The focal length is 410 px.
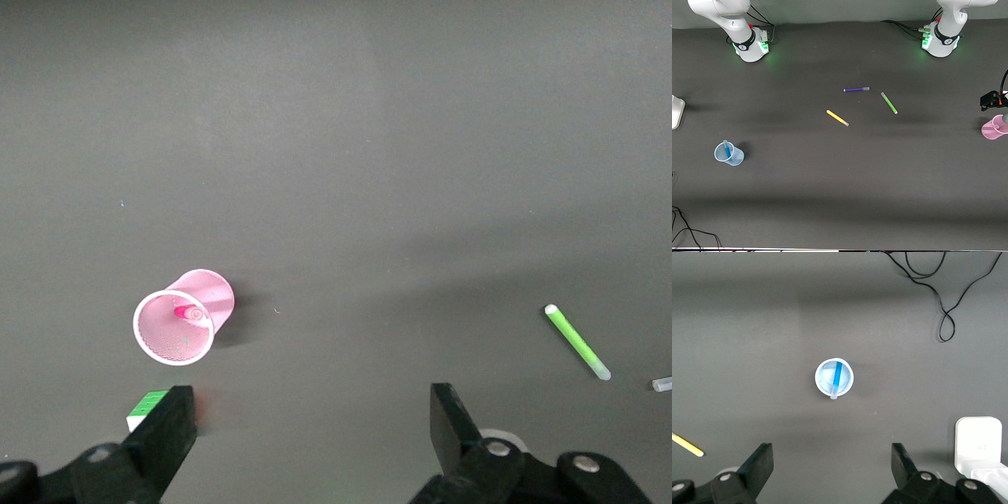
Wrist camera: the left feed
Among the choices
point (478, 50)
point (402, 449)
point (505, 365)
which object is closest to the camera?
point (478, 50)

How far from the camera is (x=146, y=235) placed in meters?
0.523

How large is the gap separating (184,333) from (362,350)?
0.757 feet

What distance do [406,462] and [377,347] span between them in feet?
0.620

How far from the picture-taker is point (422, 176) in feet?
1.610

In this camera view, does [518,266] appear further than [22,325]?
No

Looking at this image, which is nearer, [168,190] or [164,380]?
[168,190]

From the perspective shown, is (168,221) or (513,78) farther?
(168,221)

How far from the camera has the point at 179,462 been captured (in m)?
0.137

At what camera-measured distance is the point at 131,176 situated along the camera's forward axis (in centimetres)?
50.5

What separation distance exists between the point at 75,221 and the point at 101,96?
6.40 inches

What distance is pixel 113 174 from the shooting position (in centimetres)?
50.5

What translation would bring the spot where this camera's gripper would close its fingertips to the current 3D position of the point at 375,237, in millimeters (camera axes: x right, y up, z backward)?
(56, 86, -347)

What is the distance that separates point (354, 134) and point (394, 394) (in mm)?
351

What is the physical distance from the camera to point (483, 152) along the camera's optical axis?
1.578ft

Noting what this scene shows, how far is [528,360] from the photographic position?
1.777 feet

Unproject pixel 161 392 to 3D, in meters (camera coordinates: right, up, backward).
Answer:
(-0.250, -0.193, -0.570)

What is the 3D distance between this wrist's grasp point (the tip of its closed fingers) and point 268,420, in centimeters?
46.2

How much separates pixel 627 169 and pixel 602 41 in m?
0.147

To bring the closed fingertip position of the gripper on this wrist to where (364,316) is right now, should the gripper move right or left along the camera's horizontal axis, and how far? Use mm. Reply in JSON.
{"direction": "right", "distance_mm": 44}

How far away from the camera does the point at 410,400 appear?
0.565m

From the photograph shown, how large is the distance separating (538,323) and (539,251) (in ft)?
0.316

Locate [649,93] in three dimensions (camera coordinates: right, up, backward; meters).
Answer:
(0.352, 0.186, -0.458)

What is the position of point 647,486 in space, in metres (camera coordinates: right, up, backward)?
(0.441, -0.330, -0.581)

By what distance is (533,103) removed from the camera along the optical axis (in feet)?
1.527

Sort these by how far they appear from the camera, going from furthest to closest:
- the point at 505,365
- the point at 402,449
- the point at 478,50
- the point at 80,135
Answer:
the point at 402,449, the point at 505,365, the point at 80,135, the point at 478,50

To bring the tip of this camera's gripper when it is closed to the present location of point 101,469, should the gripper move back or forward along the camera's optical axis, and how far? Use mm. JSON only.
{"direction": "back", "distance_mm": 66}
